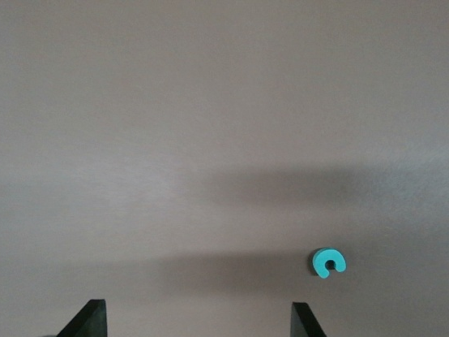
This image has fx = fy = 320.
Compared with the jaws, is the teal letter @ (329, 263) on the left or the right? right
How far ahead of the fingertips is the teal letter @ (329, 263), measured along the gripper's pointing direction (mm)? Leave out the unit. 87
